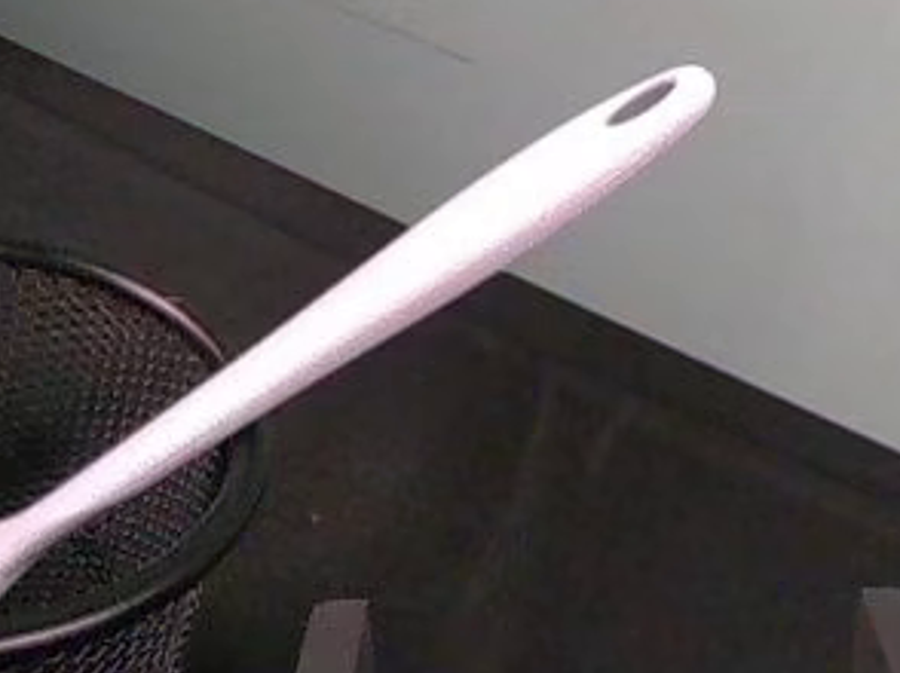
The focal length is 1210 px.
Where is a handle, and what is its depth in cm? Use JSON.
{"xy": [598, 151], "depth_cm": 16.7}
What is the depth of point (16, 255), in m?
0.20
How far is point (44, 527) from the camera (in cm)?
19.2
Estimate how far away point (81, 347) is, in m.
0.21
